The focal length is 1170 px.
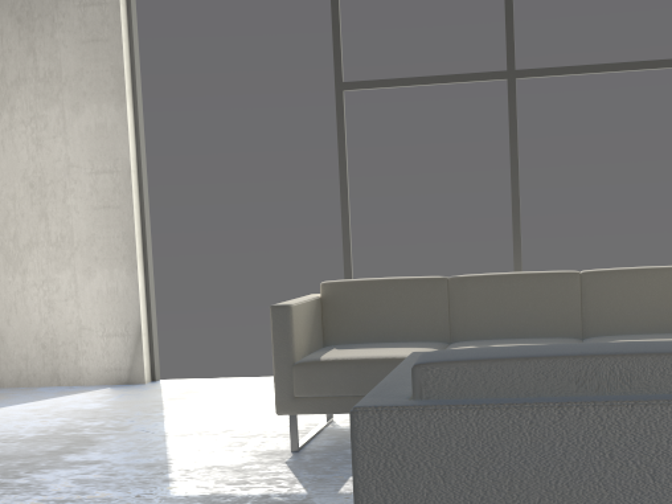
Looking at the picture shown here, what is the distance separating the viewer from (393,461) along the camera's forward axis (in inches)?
67.7

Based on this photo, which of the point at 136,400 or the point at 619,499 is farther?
the point at 136,400

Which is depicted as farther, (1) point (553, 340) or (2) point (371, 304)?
(2) point (371, 304)

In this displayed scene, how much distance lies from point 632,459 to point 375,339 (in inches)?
138

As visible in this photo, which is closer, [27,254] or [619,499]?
[619,499]

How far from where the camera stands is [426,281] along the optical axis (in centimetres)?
512

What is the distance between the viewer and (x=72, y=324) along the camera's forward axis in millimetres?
7309

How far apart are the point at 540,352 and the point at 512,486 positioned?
0.70 ft

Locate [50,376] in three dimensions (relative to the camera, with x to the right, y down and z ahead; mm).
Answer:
(-1786, 782, 7344)

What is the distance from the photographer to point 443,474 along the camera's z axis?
1.71 meters

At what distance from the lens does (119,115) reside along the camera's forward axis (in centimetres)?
722

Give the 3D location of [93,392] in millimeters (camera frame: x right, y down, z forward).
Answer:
(-1443, 835, 6955)

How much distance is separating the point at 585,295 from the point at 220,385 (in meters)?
2.71

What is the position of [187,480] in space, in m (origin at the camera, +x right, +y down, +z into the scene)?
(-0.54, 0.82, 4.18)

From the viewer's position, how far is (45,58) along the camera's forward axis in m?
7.30

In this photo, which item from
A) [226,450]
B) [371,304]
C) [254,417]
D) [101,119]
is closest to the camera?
[226,450]

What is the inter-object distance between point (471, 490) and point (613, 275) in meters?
3.42

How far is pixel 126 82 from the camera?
7.23 m

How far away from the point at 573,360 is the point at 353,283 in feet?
11.3

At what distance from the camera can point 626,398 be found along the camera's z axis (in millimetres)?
1674

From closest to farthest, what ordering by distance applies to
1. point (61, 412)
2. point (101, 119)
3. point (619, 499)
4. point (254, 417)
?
point (619, 499) < point (254, 417) < point (61, 412) < point (101, 119)

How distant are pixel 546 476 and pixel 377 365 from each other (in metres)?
2.87

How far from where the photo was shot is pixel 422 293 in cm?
512
